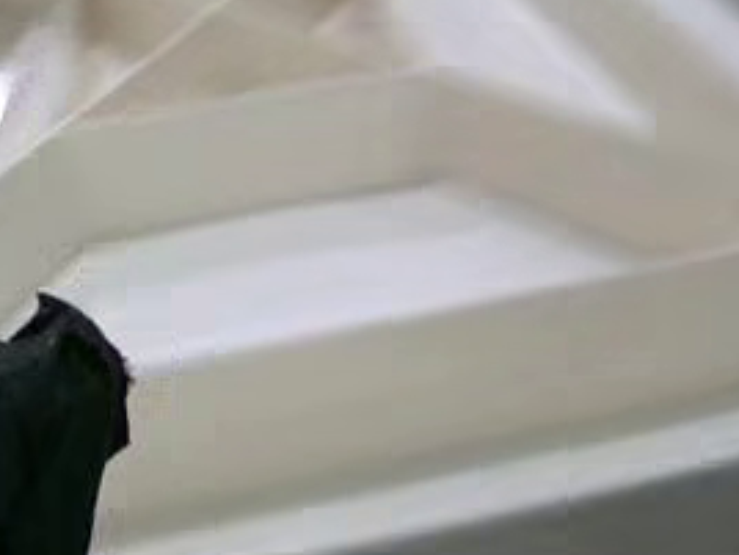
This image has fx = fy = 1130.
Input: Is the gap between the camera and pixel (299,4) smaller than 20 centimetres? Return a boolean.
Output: False
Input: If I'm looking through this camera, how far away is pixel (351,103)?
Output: 30.3 centimetres
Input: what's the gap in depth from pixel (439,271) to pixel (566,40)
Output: 8.6 centimetres
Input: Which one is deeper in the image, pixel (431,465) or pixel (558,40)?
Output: Pixel (558,40)
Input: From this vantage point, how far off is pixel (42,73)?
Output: 37.3 centimetres
